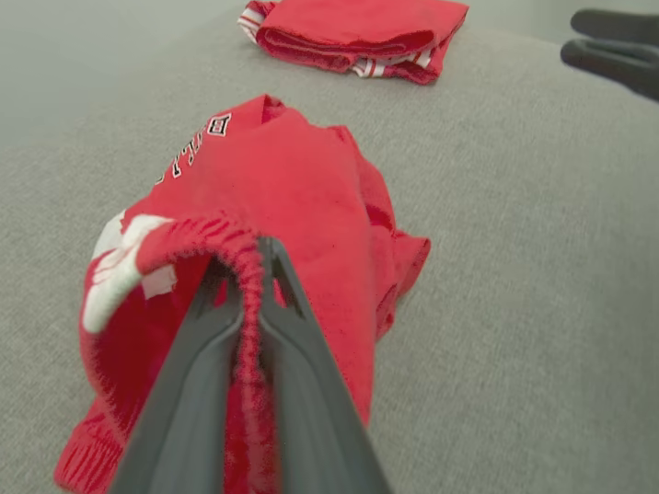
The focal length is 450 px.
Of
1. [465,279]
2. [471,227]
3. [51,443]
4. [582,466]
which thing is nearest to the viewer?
[51,443]

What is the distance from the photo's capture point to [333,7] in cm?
45.0

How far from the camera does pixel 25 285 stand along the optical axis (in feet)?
0.748

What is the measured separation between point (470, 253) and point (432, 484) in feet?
0.438

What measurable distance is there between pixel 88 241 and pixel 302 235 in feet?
0.521

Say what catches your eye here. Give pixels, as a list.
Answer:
- ribbed band (244, 279)

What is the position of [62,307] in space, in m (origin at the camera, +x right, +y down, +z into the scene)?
(-0.143, 0.034, 0.220)

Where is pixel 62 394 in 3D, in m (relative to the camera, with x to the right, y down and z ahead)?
(-0.124, 0.070, 0.192)

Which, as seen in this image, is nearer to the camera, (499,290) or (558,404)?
(558,404)

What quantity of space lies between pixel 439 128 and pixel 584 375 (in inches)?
7.80

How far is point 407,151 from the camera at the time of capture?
0.341 meters

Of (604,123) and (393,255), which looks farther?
(604,123)

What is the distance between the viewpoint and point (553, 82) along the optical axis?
44.1 cm

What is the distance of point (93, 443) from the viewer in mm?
170

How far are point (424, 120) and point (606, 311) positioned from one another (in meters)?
0.180

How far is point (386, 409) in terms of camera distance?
214 mm

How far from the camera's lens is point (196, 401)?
6.3 centimetres

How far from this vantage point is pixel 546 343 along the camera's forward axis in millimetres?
258
